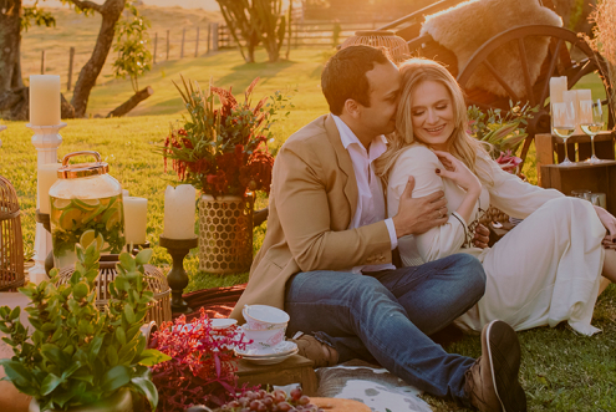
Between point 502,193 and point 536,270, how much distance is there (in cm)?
39

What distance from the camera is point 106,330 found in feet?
7.36

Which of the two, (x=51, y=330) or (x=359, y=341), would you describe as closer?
(x=51, y=330)

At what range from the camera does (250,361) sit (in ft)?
9.22

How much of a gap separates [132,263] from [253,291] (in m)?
1.28

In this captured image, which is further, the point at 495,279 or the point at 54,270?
the point at 495,279

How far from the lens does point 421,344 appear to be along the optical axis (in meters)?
3.08

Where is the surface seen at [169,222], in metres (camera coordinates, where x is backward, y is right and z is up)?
(-3.49, -0.55, -0.06)

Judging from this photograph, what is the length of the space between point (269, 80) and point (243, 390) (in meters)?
15.8

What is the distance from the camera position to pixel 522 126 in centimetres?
693

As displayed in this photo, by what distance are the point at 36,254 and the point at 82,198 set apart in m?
0.67

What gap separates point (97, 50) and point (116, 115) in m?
1.07

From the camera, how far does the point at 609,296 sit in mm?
4255

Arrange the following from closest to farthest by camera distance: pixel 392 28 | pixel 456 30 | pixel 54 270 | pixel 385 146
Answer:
pixel 54 270
pixel 385 146
pixel 456 30
pixel 392 28

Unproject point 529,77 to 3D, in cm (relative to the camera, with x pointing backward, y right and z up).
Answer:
(-682, 169, 99)

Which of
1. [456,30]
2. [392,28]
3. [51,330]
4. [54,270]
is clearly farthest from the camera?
[392,28]

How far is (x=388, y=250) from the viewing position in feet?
11.1

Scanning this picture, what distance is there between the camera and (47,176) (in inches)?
133

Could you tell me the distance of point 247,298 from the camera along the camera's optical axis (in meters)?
3.48

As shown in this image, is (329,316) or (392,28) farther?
(392,28)

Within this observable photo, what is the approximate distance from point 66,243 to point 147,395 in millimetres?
1082

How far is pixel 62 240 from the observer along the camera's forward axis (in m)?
3.12

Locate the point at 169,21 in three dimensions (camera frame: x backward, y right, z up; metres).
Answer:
(-41.12, -6.56, 8.74)
